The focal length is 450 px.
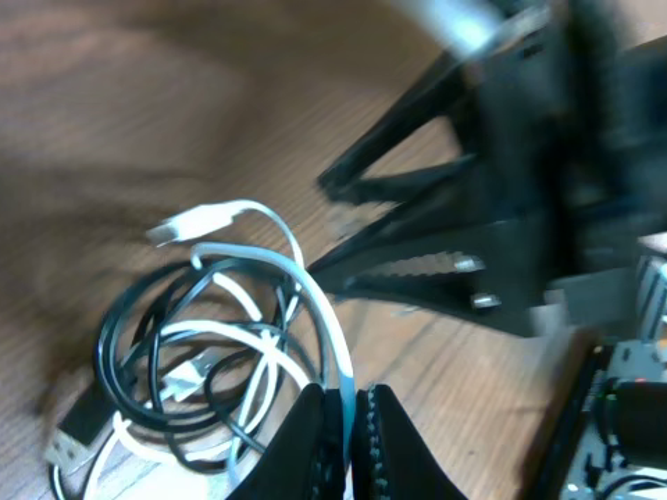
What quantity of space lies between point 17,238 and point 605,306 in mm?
227

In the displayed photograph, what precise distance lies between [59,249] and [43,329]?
3.6 centimetres

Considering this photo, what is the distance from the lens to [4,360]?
0.188 m

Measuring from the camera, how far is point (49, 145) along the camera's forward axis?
0.707 ft

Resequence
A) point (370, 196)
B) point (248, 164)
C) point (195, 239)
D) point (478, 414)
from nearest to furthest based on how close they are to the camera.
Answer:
point (370, 196) → point (195, 239) → point (248, 164) → point (478, 414)

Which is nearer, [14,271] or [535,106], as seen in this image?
[535,106]

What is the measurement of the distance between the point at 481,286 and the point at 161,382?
0.154 metres

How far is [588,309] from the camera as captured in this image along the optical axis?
0.121 metres

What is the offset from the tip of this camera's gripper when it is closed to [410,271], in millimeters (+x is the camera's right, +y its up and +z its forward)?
(24, 26, 59)

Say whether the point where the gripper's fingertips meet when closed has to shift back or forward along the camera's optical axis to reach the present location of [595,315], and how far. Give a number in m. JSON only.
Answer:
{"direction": "forward", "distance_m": 0.027}

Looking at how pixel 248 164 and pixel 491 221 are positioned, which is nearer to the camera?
pixel 491 221

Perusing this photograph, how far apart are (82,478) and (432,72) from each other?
0.214m

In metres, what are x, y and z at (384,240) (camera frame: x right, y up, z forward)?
(0.015, 0.003, 0.136)

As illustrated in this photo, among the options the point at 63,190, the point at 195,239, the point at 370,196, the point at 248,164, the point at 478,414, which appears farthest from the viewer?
the point at 478,414

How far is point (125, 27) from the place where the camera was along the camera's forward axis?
9.76 inches

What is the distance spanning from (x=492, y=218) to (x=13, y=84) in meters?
0.225

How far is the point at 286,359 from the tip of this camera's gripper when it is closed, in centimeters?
14.5

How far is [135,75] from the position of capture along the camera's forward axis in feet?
0.803

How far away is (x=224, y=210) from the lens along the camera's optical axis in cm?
25.2

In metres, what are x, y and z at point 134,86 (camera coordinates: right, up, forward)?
(-0.106, 0.087, 0.243)

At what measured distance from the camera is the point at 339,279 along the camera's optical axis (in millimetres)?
160

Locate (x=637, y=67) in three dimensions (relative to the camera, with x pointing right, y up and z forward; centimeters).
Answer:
(8.0, 4.8, 11.5)

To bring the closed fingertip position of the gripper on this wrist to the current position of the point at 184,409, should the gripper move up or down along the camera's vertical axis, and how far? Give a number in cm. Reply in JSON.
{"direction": "down", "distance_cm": 4.0}

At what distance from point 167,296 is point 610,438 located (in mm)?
336

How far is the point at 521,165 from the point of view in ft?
0.367

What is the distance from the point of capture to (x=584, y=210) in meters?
0.104

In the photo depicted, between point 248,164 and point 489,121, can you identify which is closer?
point 489,121
